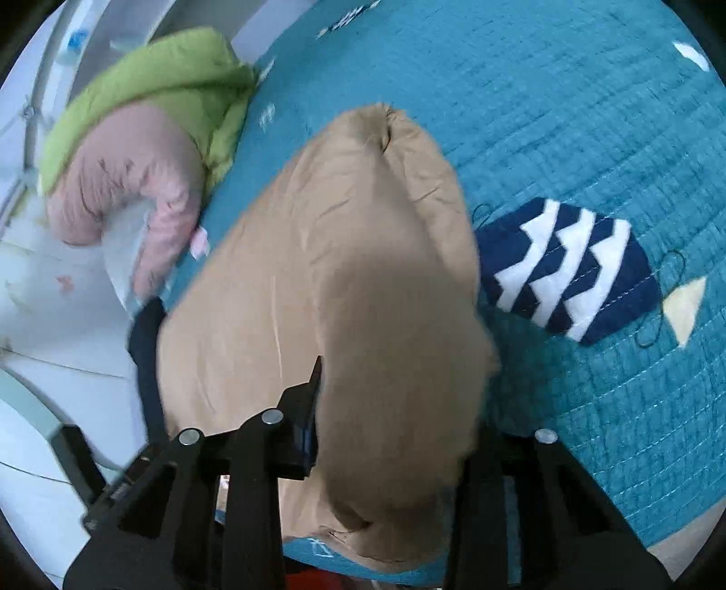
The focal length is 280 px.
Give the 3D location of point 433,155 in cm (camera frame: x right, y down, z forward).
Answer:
(4.3, -8.7, 15.3)

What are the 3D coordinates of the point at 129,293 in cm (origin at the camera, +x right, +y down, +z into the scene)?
(-58.4, -1.0, 52.0)

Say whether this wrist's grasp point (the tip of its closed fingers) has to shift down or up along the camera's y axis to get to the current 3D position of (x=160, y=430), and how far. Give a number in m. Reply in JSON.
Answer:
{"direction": "down", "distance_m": 0.178}

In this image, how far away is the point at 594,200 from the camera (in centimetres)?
10.0

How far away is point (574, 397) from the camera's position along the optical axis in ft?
0.318

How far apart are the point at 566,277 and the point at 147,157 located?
1.798 ft

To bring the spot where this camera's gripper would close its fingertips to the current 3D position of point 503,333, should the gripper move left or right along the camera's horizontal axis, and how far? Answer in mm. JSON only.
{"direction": "right", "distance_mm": 68}

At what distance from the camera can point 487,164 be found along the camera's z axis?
0.143 meters

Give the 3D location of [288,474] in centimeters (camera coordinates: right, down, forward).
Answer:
(-2.0, 4.9, 6.4)

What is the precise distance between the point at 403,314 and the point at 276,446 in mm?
61

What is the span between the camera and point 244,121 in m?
0.481

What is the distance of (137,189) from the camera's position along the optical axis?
0.352 meters

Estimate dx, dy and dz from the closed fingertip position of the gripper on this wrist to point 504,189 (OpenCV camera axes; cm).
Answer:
(7.8, -9.7, 0.6)

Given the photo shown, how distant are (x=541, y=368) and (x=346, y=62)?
1.281 ft

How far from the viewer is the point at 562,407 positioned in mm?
100

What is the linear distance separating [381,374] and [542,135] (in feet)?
0.525

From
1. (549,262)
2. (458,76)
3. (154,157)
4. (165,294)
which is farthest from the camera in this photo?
(165,294)

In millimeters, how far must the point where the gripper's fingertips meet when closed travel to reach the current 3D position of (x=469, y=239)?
83

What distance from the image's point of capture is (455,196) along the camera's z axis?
140 mm

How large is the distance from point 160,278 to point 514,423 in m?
0.685

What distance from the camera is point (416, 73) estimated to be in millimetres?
191

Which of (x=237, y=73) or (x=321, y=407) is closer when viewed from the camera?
(x=321, y=407)

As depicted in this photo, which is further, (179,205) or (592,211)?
(179,205)

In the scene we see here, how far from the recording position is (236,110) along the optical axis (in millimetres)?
440

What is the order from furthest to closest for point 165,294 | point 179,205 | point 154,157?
point 165,294
point 179,205
point 154,157

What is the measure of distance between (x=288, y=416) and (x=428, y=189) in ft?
0.420

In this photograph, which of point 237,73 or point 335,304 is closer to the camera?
point 335,304
